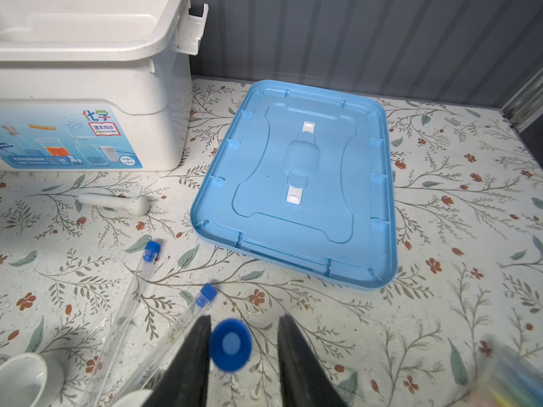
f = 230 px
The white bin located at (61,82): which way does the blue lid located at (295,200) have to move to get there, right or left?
left

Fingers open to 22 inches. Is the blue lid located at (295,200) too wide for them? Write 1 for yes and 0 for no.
0

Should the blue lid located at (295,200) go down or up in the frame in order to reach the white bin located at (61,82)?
up

